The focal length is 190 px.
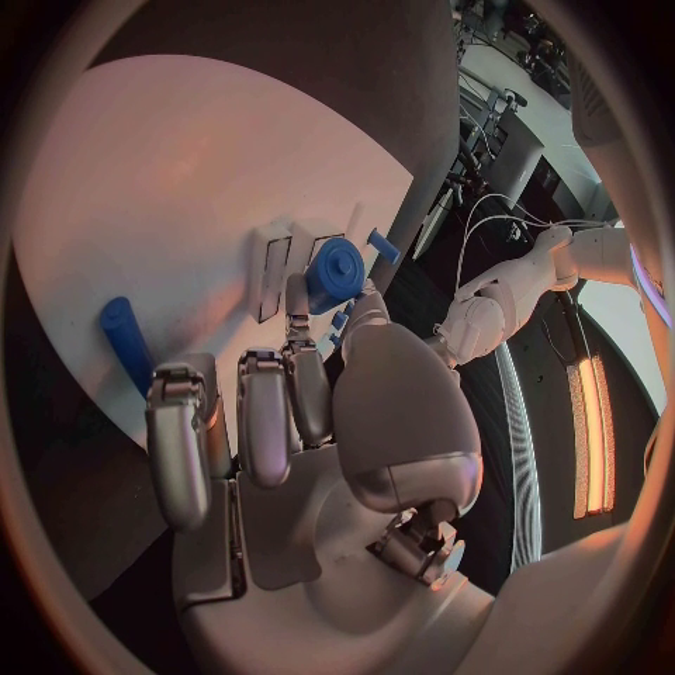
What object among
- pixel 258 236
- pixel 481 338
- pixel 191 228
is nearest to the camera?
pixel 191 228

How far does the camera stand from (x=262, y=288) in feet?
0.378

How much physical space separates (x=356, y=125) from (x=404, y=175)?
6.04 inches

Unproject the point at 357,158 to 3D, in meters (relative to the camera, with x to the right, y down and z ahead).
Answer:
(0.021, -0.117, 0.128)

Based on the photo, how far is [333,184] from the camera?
0.127 metres

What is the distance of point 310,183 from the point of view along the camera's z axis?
0.356 feet

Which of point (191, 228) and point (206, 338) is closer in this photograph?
point (191, 228)

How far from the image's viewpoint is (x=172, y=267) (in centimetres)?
6.7

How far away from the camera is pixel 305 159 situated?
94 millimetres

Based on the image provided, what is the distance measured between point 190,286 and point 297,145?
0.083 meters

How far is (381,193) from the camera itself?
19.7 cm

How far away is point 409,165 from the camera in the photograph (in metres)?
0.217

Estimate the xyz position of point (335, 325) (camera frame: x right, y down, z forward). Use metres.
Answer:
(0.005, -0.015, 0.305)

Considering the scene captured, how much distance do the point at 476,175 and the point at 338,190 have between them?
771 mm

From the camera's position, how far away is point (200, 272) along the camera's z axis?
0.082 meters

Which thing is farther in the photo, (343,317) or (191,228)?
(343,317)

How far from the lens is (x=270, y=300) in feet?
0.423

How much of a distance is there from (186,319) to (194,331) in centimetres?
1.0

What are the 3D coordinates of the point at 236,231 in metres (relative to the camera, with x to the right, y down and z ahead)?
(-0.051, -0.045, 0.088)

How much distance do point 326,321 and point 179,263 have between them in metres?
0.231

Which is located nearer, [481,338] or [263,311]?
[263,311]

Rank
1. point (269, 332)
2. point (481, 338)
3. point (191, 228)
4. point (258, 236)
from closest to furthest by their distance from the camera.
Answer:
point (191, 228)
point (258, 236)
point (269, 332)
point (481, 338)

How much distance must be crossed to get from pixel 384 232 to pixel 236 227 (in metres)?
0.254
